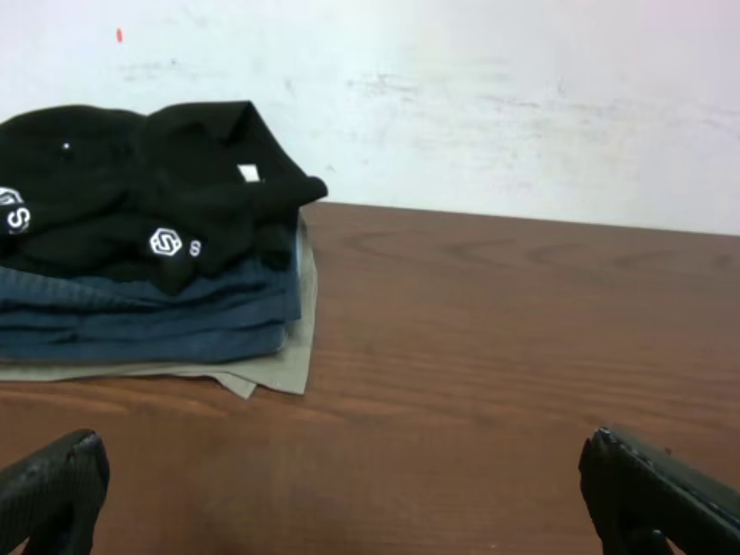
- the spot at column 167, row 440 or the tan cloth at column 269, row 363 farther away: The tan cloth at column 269, row 363
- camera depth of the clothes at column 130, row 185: 31.0 cm
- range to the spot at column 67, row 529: 8.0 cm
